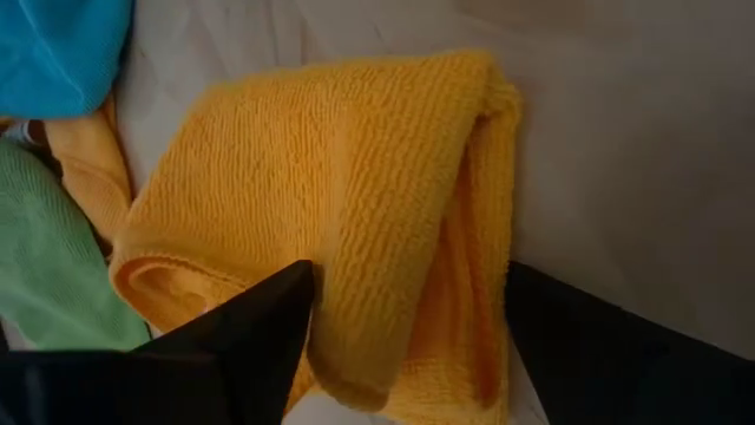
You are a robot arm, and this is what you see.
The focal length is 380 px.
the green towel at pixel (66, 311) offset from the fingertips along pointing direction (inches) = 4.0
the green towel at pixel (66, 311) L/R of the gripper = left
